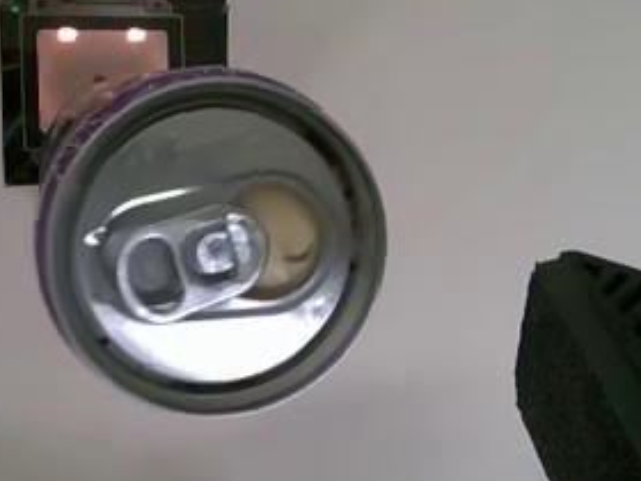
- the can at 209,232 span across: 0.056m.
- the can at 209,232 camera depth: 0.138m.
